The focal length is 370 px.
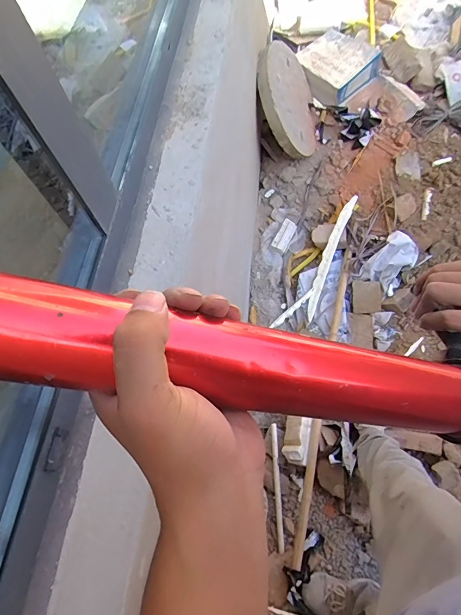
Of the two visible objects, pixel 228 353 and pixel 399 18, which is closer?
pixel 228 353

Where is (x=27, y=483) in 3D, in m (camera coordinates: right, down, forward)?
(-0.206, 0.178, 0.370)

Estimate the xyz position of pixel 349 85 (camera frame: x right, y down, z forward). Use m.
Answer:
(0.557, -1.041, 1.721)

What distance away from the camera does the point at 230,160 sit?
1575 mm

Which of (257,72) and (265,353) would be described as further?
(257,72)

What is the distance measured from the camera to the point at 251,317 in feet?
5.216

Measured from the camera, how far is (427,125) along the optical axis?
5.781 feet

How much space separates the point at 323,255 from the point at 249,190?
45.6 centimetres

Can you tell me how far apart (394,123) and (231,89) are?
86.2cm

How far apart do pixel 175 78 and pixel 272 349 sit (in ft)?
2.355

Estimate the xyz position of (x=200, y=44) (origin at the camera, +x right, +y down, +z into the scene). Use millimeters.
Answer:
(-65, -565, 788)

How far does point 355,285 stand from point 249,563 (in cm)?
148.3

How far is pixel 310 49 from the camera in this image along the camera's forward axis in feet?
5.912

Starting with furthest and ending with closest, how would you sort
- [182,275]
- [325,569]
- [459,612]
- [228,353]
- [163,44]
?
[325,569], [163,44], [182,275], [459,612], [228,353]

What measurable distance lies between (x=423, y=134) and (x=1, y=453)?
2.066 meters

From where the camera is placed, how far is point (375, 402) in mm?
247

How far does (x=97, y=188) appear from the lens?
47.2 cm

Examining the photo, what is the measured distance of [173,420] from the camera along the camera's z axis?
165 mm

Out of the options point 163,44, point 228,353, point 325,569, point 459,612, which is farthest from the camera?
point 325,569

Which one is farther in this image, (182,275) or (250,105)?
(250,105)

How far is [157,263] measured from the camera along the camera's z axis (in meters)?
0.548

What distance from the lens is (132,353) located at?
0.159 meters

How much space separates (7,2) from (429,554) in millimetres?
826
